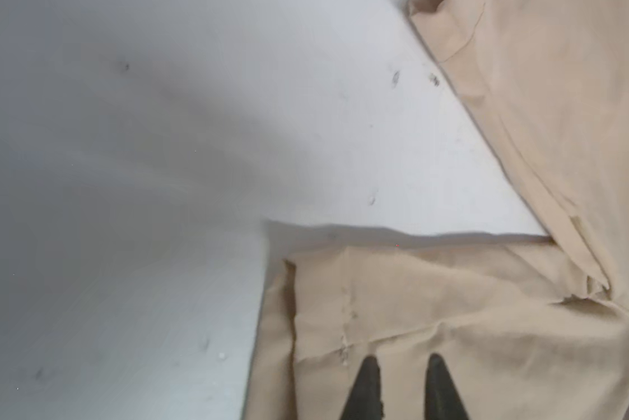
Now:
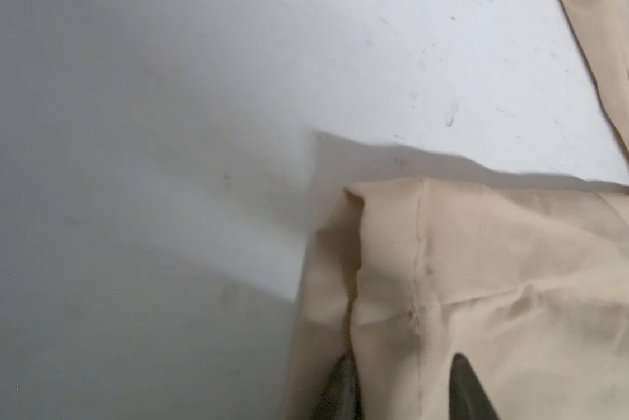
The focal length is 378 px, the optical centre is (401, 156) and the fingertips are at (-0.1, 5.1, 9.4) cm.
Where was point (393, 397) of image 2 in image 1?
[325, 418]
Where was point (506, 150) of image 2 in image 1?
[422, 218]
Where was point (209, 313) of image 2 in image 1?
[191, 353]
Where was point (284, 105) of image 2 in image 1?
[242, 205]
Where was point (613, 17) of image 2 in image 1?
[495, 113]
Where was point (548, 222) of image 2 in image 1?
[455, 272]
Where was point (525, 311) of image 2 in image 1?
[439, 344]
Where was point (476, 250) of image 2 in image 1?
[393, 298]
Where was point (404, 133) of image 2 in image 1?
[335, 215]
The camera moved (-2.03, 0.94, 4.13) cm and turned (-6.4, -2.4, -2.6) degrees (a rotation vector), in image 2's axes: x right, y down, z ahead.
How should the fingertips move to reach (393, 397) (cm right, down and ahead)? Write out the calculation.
Same point in image 1: (325, 418)
Lens distortion: small
Without the rotation = (325, 418) rotated by (6.4, 2.4, 2.6) degrees = (336, 355)
Parallax in x = 336 - 393 = -57 px
Pixels from centre = 336 - 401 = -65 px
Depth = (focal length · move right - pixels from centre · move ahead) / parallax = (378 · (-2.03) - (-65) · 4.13) / (-57) = (-767.34 - (-268.45)) / (-57) = -498.89 / (-57) = 8.8 cm
Right of the camera ≈ -0.2 cm
Down from the camera ≈ 5.2 cm
Offset = (right, down, depth) - fingertips = (-0.2, 5.2, 8.8) - (-0.1, 5.1, 9.4) = (-0.1, 0.1, -0.6) cm
Would the fingertips close on that exact spot? yes
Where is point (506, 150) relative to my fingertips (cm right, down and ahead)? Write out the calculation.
Same point in image 1: (422, 218)
Lens distortion: small
Without the rotation = (422, 218) rotated by (6.4, 2.4, 2.6) degrees = (436, 177)
Parallax in x = 436 - 506 = -70 px
Pixels from centre = 436 - 401 = 35 px
Depth = (focal length · move right - pixels from centre · move ahead) / parallax = (378 · (-2.03) - 35 · 4.13) / (-70) = (-767.34 - 144.55) / (-70) = -911.89 / (-70) = 13.0 cm
Right of the camera = (x - centre x) · depth / focal length = (506 - 401) · 13.0 / 378 = 3.6 cm
Down from the camera = (y - centre y) · depth / focal length = (150 - 156) · 13.0 / 378 = -0.2 cm
Offset = (right, down, depth) - fingertips = (3.6, -0.2, 13.0) - (-0.1, 5.1, 9.4) = (3.7, -5.3, 3.6) cm
Would the fingertips close on that exact spot? no
